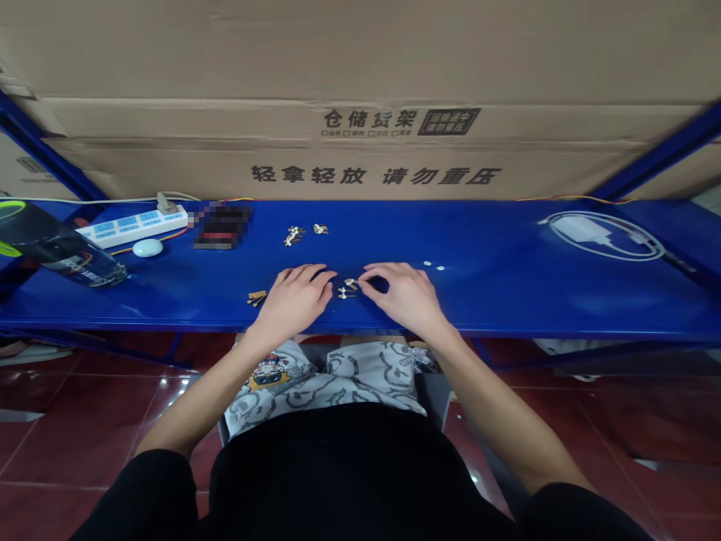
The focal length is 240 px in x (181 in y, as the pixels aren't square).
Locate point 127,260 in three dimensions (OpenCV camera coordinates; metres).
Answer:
(-0.432, -0.025, 0.356)

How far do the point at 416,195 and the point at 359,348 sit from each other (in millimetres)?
479

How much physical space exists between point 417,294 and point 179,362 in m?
1.023

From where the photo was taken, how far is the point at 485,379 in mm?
323

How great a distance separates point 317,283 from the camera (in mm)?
330

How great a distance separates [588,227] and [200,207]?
78.4 centimetres

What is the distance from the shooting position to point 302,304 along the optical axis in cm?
30.3

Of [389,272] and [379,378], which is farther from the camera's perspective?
[379,378]

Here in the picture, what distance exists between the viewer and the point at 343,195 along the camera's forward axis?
0.553m

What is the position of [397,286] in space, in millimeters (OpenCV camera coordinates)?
(45, 28, 331)

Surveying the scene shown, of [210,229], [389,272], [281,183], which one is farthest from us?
[281,183]

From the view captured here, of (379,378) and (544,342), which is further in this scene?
(544,342)

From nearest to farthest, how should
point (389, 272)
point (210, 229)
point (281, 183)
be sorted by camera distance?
point (389, 272) < point (210, 229) < point (281, 183)

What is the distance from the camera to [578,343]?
3.955ft

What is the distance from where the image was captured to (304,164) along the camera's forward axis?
1.471ft

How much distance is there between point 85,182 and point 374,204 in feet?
2.109

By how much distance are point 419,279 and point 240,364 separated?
270mm

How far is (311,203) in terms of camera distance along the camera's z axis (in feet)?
1.865

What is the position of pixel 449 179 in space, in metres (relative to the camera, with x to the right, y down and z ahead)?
(0.175, -0.247, 0.553)

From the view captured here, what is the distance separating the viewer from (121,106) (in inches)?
11.27

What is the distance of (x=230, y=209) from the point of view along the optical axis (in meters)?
0.444

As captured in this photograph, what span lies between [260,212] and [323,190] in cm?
15.6
